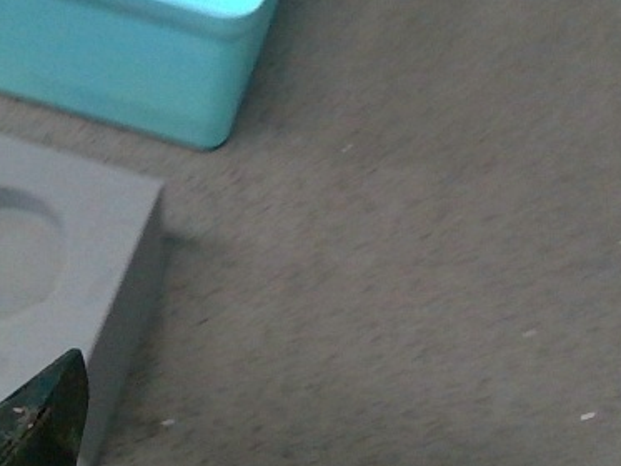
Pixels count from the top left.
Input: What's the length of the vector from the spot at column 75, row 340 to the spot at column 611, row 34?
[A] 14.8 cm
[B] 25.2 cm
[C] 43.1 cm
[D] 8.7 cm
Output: C
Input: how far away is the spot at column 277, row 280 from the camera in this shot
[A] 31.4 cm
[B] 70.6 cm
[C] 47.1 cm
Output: A
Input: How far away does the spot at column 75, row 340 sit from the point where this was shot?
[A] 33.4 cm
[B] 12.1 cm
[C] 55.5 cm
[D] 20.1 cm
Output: D
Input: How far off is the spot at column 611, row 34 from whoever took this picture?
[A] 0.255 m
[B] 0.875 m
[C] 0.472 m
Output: C
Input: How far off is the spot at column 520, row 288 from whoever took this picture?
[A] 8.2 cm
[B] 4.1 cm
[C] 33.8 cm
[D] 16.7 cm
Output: C
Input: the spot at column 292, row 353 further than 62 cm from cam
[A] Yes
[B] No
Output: B
